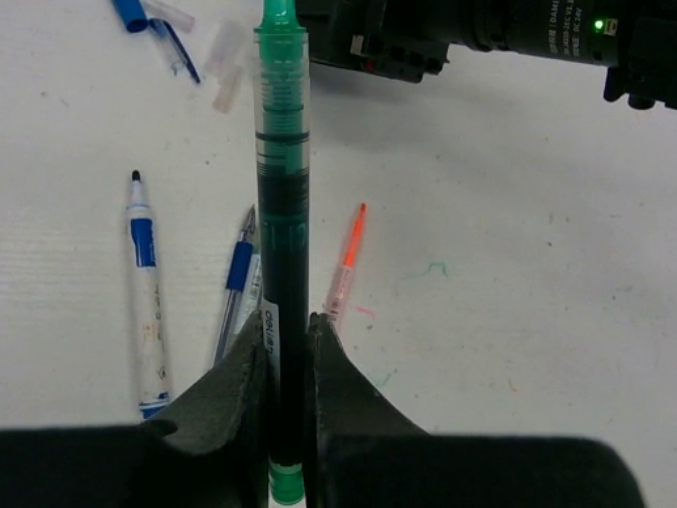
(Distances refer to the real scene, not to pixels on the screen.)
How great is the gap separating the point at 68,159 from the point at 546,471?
316 mm

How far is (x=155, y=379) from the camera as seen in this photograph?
0.27 m

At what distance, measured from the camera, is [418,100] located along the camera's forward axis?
1.224 feet

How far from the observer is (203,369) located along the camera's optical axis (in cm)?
29.0

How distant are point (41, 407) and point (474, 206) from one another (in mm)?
297

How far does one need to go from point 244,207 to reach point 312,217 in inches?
1.73

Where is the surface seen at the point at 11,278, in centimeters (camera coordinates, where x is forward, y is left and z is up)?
(26.9, 17.6, -1.3)

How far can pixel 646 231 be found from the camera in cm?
41.5

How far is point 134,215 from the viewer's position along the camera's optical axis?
28.4cm

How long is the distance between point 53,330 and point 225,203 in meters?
0.12

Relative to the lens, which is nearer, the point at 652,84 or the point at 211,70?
the point at 652,84

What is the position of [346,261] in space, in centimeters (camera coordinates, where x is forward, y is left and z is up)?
(32.5, -0.5, -0.4)

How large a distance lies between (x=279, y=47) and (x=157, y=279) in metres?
0.24

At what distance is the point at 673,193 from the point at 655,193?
2.1 centimetres

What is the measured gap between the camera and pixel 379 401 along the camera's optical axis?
0.09m

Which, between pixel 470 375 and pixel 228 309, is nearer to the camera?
pixel 228 309

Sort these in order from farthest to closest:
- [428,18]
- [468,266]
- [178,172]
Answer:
[468,266]
[178,172]
[428,18]

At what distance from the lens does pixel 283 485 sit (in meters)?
0.12

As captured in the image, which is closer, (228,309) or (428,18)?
(428,18)

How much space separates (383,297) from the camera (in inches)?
13.10

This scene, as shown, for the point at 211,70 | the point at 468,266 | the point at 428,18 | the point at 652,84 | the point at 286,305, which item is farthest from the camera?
the point at 468,266

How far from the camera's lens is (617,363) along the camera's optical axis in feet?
1.24

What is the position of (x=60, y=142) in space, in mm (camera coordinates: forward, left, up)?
(291, 162, 65)
